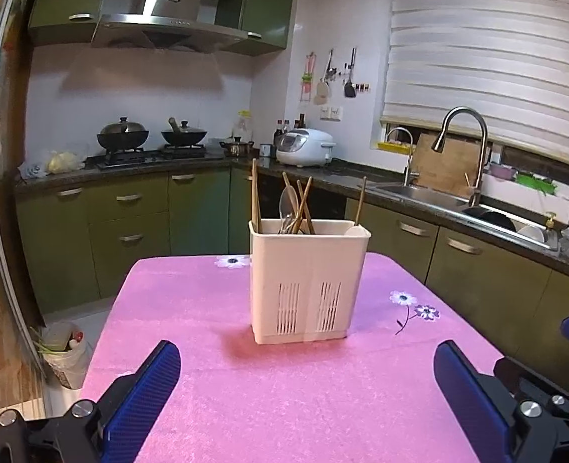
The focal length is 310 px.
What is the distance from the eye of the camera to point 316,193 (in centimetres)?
134.4

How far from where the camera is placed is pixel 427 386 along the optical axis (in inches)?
12.72

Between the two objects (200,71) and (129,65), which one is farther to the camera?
(200,71)

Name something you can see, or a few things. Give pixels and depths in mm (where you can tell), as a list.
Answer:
- clear plastic spoon (288, 205)
- white utensil holder (308, 281): 371 mm

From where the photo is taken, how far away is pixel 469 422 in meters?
0.07

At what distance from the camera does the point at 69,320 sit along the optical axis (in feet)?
4.62

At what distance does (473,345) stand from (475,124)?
131.9 centimetres

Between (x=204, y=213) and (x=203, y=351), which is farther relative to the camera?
(x=204, y=213)

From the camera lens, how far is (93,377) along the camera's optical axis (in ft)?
0.96

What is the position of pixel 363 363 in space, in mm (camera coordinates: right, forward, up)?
(102, 369, -172)

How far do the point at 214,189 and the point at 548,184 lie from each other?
1.79 meters

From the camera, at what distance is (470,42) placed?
118.5 cm

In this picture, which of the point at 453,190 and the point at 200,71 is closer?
the point at 453,190

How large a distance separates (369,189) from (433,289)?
45.5 centimetres

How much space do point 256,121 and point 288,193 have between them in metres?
2.14

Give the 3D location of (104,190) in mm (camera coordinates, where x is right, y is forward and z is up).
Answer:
(-919, 1381, 224)

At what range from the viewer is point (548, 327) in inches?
25.19

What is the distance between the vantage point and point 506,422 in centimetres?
5.5
